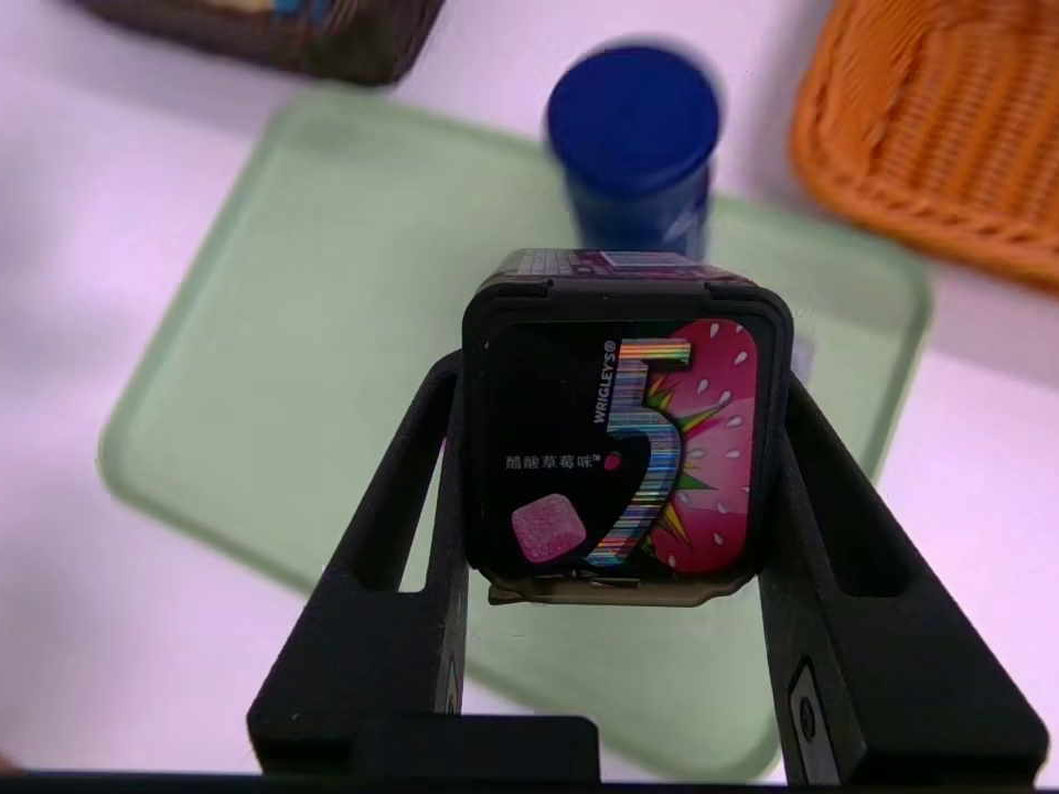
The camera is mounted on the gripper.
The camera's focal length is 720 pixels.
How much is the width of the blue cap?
Best guess: 5 centimeters.
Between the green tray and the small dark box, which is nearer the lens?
The small dark box, I think.
